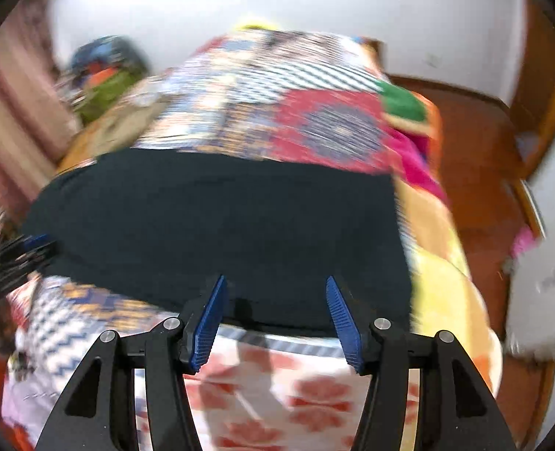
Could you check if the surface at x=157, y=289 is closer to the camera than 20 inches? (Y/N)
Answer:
Y
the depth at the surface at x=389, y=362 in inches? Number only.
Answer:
2.1
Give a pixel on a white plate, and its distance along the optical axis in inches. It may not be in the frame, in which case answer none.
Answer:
none
